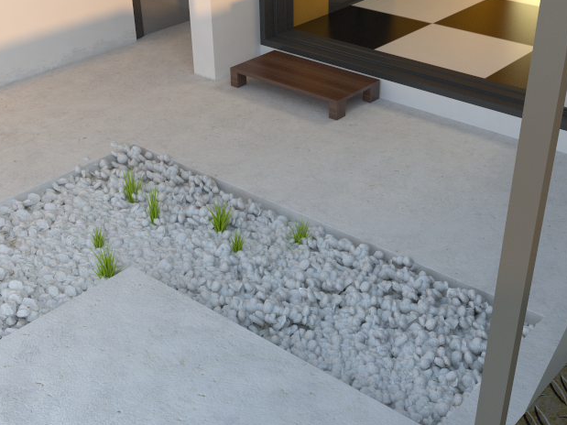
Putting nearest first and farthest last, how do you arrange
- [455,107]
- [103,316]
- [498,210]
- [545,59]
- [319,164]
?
1. [545,59]
2. [103,316]
3. [498,210]
4. [319,164]
5. [455,107]

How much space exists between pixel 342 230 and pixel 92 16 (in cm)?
236

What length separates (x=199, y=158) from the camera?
11.6 feet

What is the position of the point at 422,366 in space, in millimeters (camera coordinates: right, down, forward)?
(410, 455, 2363)

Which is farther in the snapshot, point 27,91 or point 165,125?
point 27,91

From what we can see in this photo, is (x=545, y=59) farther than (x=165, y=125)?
No

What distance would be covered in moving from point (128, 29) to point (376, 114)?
5.73ft

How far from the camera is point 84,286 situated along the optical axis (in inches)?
110

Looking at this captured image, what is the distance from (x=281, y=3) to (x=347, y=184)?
5.15ft

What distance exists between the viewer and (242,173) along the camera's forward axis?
3.43 meters

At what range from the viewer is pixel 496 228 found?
302 centimetres

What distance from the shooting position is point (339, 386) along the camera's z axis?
2205 millimetres

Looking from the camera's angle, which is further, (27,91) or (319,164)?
(27,91)

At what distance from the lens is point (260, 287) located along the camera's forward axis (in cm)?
270

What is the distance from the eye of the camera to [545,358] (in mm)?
2291

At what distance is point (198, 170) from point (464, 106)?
4.27 feet

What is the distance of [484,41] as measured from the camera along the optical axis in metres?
4.44

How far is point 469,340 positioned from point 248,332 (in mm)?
678

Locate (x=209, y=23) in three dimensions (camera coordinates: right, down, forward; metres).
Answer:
(-0.38, -0.97, 4.20)

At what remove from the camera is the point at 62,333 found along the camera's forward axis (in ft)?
7.95

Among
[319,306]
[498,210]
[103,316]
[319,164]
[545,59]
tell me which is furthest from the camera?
[319,164]

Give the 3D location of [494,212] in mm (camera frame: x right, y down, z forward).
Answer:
(816, -1, 3122)

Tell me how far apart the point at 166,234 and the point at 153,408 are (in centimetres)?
100
